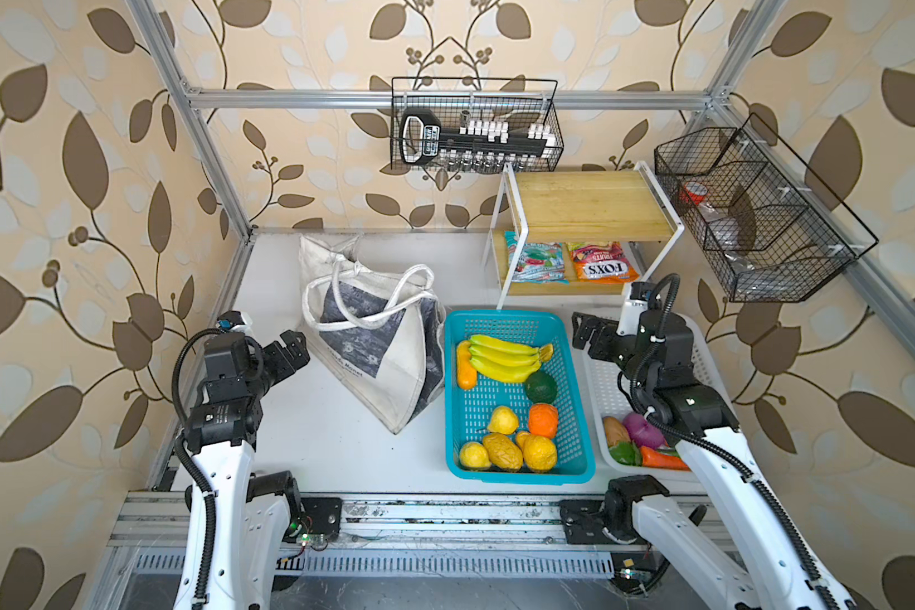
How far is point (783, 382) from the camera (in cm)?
78.1
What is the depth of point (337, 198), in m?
1.18
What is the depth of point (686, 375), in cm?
56.2
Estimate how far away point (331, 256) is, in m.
0.80
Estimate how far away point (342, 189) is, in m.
1.15
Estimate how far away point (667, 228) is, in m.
0.78
